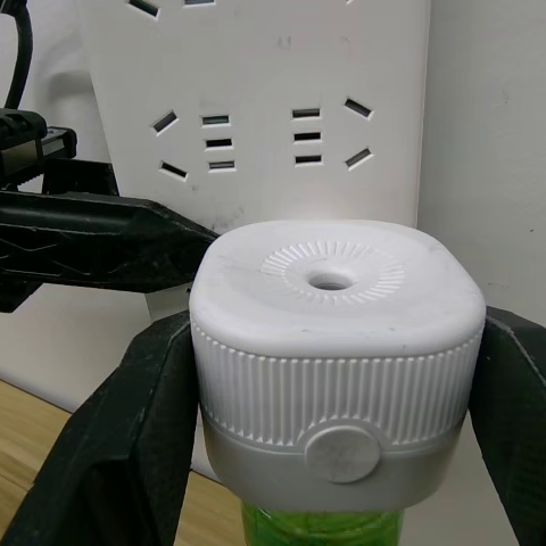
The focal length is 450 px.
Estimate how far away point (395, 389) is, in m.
0.072
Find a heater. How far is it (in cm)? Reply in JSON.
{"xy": [338, 347], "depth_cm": 7.0}
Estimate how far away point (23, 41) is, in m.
0.209
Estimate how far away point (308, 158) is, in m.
0.121
